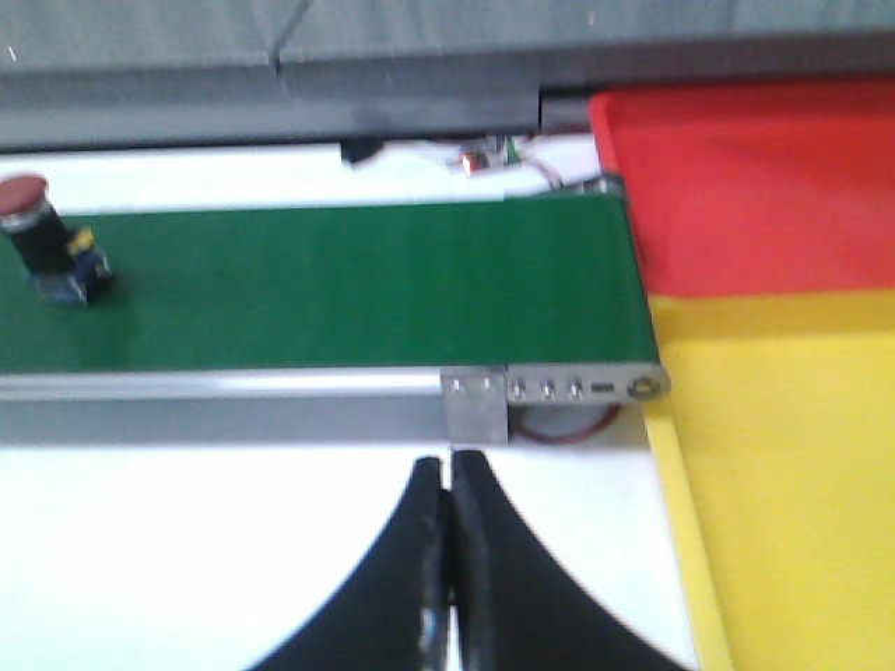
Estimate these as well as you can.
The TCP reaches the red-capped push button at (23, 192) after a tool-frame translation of 22.9 cm left, 0.4 cm up and 27.1 cm forward.
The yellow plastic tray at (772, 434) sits 38.2 cm from the camera.
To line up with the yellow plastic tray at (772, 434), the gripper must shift right.
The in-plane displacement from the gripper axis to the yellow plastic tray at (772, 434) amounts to 17.7 cm right and 12.2 cm down.
